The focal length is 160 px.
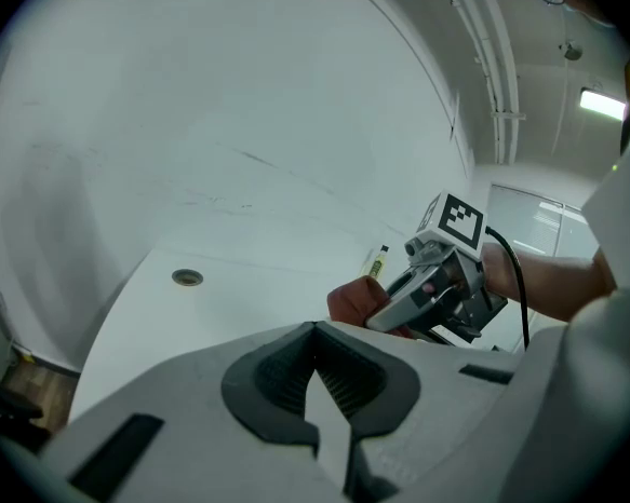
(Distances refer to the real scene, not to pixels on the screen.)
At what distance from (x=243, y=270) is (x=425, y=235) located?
17.28 inches

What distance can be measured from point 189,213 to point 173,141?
18.4cm

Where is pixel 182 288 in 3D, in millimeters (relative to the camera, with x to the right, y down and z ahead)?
(-262, 77, 266)

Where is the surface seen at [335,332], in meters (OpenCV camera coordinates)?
(0.013, 0.049, 0.093)

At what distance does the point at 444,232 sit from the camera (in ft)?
0.49

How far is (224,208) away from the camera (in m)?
0.40

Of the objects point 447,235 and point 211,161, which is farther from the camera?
point 211,161

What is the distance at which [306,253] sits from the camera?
1.963 feet

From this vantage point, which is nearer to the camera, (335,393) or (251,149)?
(335,393)

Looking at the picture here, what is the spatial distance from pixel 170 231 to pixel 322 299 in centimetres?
46.3

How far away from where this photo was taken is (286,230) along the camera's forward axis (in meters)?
0.52

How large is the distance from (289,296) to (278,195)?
29.1 cm

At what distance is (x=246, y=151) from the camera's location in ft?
1.21

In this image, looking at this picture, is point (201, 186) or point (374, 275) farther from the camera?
point (374, 275)

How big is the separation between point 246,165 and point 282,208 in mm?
164

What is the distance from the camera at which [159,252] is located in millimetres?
324

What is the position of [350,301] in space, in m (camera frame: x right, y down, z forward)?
(0.043, 0.060, 0.190)

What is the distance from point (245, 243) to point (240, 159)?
239 millimetres

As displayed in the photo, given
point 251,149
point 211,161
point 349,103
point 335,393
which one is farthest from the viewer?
point 349,103

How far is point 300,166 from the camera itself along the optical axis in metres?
0.46

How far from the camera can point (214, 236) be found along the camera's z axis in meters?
0.41

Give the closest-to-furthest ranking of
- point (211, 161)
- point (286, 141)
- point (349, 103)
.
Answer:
point (211, 161) < point (286, 141) < point (349, 103)

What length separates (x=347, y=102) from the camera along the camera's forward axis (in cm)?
44.8
